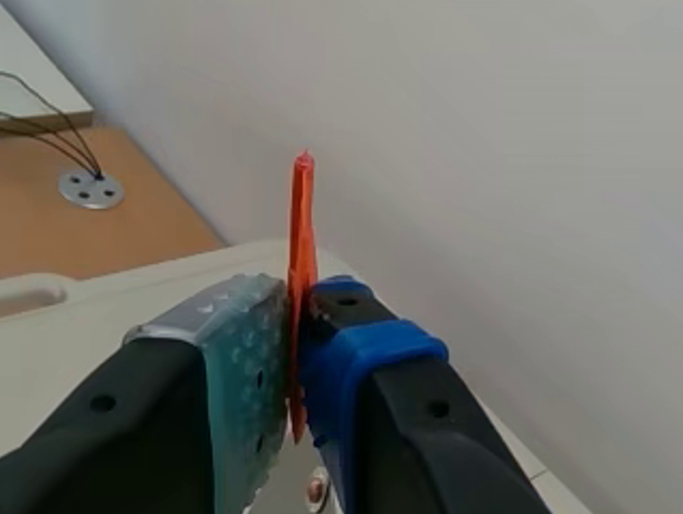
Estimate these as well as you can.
Depth estimate for pixel <89, 95>, please. A rough figure will do. Tell me briefly.
1171 mm or so.

For this image, determine the depth of pixel <44, 65>. A rough figure will do. Tell me briefly.
Around 1170 mm.

Tell me how far it is between pixel <89, 95> and pixel <102, 97>. A rough figure will do. Tell me briefly.
Straight line: 38 mm.

what is the distance from camera to pixel <102, 97> minus the distance to pixel <477, 340>
A rough figure will do. Tell me briefly.
Roughly 385 mm.

